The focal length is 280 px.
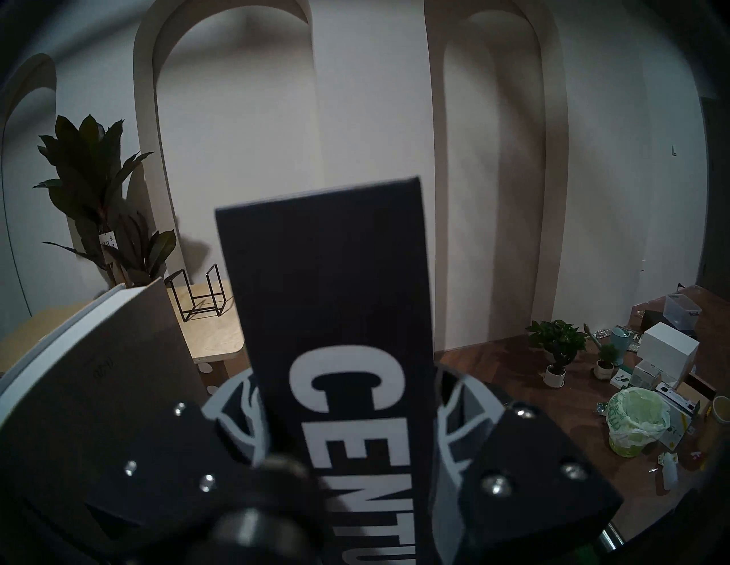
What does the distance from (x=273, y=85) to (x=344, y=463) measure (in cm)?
151.5

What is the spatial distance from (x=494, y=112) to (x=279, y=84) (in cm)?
111.5

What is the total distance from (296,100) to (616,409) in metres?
1.960

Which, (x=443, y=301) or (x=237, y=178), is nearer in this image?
(x=237, y=178)

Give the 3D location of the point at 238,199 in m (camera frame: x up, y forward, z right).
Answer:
(0.403, 1.333, -0.597)

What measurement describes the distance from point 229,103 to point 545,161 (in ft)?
5.692

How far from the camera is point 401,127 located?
116.5 cm

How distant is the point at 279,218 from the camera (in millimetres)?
65

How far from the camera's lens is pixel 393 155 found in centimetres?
119.9

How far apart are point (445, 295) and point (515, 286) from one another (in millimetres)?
488

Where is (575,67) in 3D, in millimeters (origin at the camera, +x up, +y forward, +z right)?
(1144, 1151, 1158)

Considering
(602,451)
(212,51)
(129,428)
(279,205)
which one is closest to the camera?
(279,205)

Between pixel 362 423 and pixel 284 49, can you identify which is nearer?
pixel 362 423

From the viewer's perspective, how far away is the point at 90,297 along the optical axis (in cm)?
117.4

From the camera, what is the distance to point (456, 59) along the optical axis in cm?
125.7

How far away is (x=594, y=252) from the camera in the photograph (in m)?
1.509

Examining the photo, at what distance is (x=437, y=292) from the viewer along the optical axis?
1.666 meters

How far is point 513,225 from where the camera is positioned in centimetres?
159.5

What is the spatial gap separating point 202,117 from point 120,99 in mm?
383

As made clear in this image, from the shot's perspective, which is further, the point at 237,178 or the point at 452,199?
the point at 452,199

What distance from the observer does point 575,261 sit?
1507 mm

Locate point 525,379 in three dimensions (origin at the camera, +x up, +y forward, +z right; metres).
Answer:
(-0.558, 1.470, 0.942)

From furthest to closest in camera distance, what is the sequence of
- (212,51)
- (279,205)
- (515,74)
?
(515,74), (212,51), (279,205)
